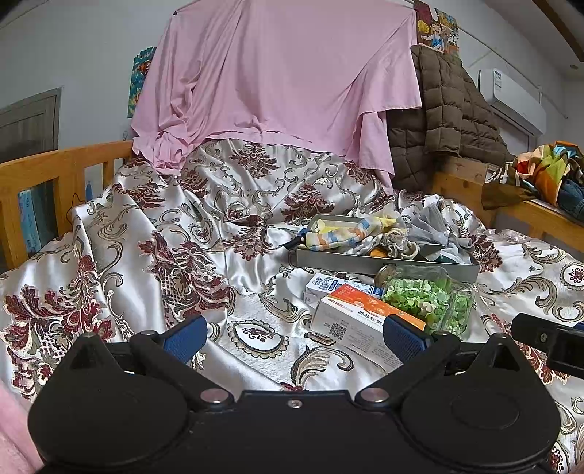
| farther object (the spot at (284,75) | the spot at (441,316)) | the spot at (284,75) |
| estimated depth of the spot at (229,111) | 107.0 centimeters |
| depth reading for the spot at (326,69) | 107.8 centimeters |
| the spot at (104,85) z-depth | 93.8 centimeters |
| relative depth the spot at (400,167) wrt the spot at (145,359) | 87.5 centimeters |
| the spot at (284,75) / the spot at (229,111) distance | 29.9 centimeters |
